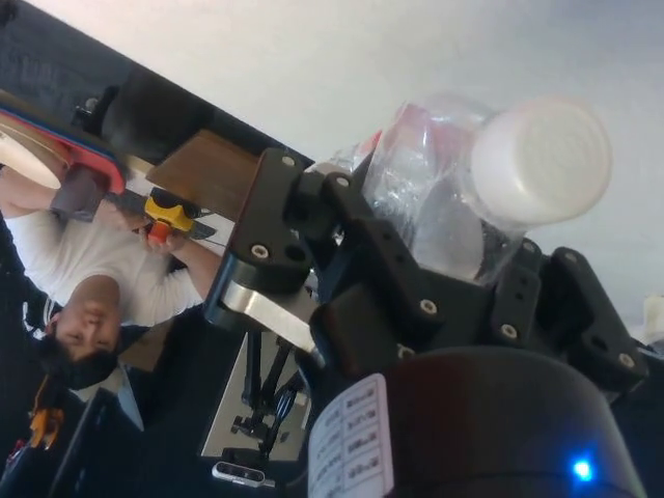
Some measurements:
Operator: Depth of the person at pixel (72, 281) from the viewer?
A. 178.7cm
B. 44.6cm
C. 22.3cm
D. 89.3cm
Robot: A. 178.7cm
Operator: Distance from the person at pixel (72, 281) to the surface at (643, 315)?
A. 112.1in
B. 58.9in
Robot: B. 58.9in
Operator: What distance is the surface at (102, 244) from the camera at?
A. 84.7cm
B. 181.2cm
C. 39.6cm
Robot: B. 181.2cm
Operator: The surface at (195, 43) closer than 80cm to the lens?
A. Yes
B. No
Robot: A. Yes
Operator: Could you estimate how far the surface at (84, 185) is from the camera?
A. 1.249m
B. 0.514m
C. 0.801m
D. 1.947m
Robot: A. 1.249m
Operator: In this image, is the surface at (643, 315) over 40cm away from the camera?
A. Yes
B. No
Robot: A. Yes
